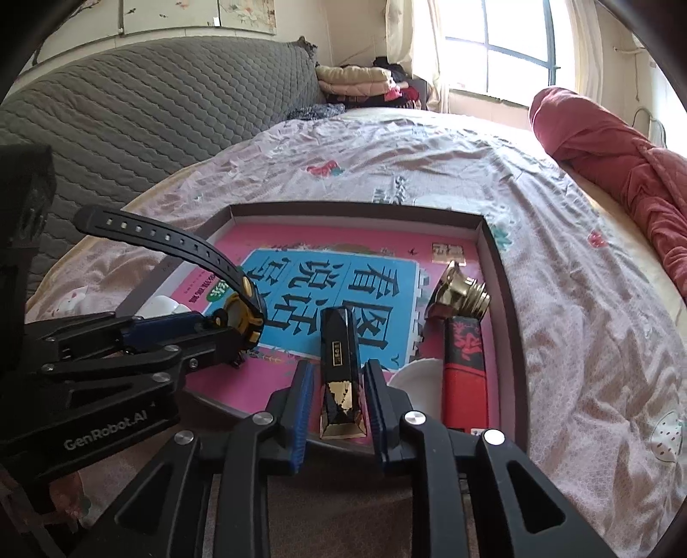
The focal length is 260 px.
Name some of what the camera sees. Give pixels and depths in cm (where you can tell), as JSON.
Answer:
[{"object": "white dish", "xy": [419, 382], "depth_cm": 12.8}, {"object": "grey headboard", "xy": [129, 116]}, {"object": "red cylinder", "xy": [466, 369], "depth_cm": 11.4}, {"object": "brass fitting", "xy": [462, 294], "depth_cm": 14.3}]

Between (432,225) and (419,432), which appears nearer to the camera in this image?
(419,432)

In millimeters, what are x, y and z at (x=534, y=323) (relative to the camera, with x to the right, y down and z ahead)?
(149, 18, 163)

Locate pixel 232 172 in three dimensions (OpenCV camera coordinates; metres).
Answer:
(-0.241, -0.284, 0.499)

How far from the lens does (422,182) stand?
382 mm

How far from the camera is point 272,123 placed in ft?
3.313

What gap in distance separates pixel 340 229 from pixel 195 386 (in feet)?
0.675

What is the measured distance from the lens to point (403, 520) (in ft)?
0.300

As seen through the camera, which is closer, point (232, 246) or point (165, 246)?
point (165, 246)

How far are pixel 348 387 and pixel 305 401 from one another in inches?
1.41

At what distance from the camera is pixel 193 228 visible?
32.2cm

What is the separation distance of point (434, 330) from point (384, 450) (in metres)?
0.115

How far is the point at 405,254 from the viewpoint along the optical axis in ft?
0.772

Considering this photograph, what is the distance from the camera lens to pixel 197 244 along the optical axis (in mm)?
109

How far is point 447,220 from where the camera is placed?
242 millimetres

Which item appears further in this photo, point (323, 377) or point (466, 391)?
point (323, 377)

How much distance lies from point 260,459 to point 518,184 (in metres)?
0.495

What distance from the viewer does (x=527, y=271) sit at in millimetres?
213
